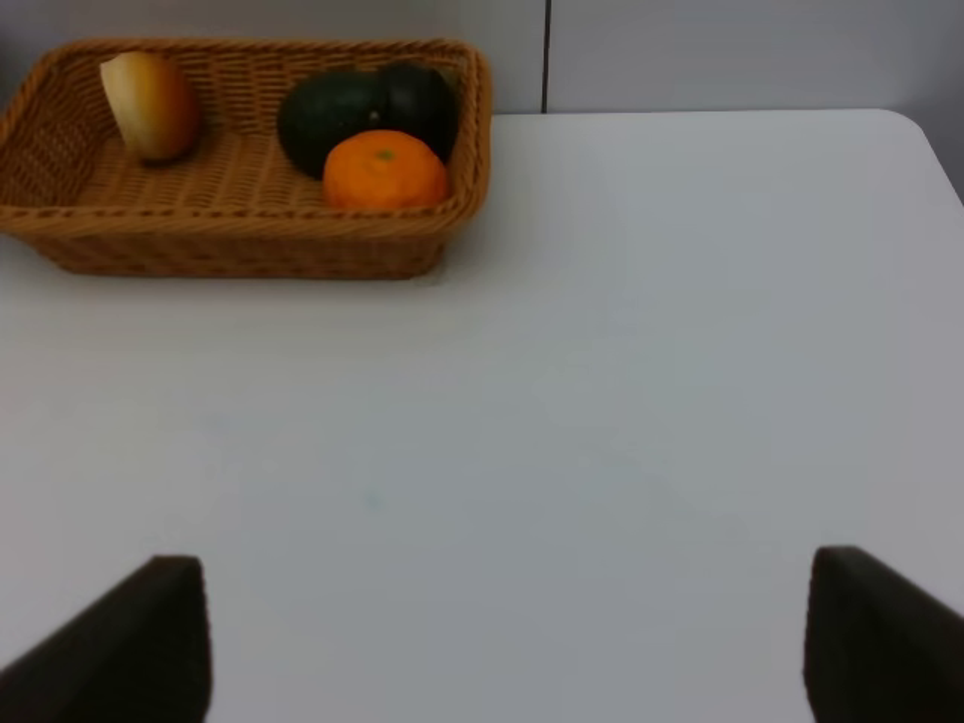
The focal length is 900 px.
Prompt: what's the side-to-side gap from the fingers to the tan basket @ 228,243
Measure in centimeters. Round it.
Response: left by 15

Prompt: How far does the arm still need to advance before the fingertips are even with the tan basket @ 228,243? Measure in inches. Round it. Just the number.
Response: 16

